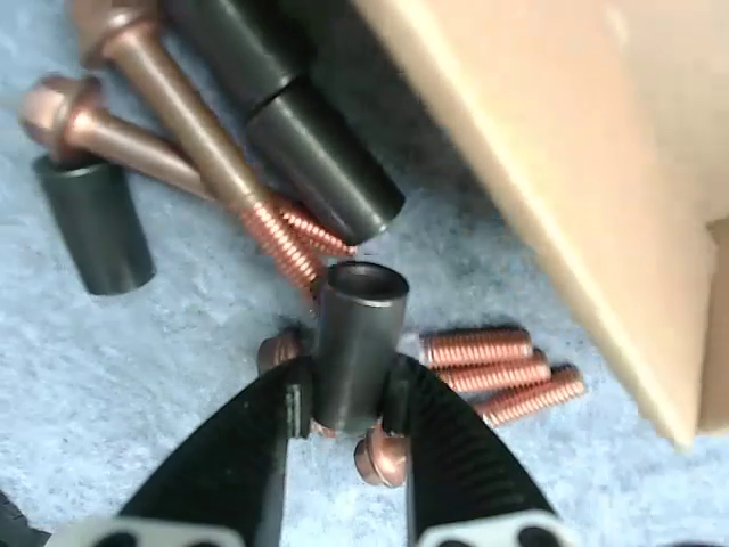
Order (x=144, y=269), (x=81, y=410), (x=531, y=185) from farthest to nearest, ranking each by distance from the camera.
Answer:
(x=81, y=410) → (x=144, y=269) → (x=531, y=185)

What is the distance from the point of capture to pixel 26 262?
14.4 centimetres

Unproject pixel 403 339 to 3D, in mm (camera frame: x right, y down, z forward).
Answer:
(7, 18, 144)

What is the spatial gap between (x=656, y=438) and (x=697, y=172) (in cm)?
8.4

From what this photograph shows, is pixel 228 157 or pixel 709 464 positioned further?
pixel 709 464

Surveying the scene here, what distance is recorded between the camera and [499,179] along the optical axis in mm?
61

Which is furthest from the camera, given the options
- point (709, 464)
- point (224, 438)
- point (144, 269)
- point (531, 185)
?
point (709, 464)

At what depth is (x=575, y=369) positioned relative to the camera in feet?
0.468

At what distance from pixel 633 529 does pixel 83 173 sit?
0.654 feet

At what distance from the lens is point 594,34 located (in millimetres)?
86

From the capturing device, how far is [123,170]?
12.1cm

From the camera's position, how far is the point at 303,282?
4.74 inches

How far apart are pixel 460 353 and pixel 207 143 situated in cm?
8.2

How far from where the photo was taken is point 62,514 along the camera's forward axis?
0.225 m

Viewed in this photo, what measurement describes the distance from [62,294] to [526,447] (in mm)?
146

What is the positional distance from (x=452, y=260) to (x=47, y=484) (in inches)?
7.82

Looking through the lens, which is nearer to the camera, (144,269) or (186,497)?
(186,497)

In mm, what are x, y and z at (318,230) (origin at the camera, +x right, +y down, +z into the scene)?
(-14, -10, 117)

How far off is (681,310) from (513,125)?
5.6 centimetres

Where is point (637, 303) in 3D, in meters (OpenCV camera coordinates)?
(0.040, 0.004, 0.079)

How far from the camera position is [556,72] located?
0.237ft

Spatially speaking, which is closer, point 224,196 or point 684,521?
point 224,196

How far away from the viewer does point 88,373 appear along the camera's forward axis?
0.169 m
